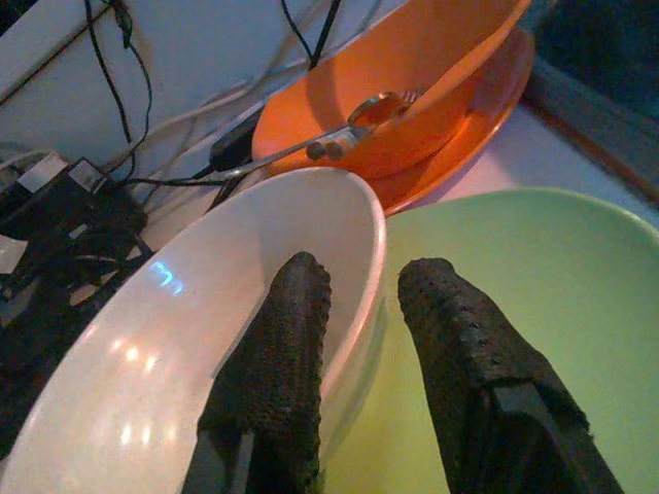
<question>Estimate how far point 209,409 lies from point 125,131 in the physical scene. (Unit: metres) Return JSON.</question>
<answer>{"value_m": 0.530}</answer>
<question>Point 605,210 further away than point 125,131? Return JSON.</question>
<answer>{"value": false}</answer>
<question>Tell me how far into the scene point 143,477 sits, measured from the camera. (Unit: metres) Return JSON.</question>
<answer>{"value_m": 0.178}</answer>
<question>As seen in the photo, which lies farther from the camera: point 209,409 or point 114,239? Return JSON.</question>
<answer>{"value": "point 114,239"}</answer>
<question>Let me know the depth of point 164,210. (Unit: metres) Return JSON.</question>
<answer>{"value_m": 0.542}</answer>
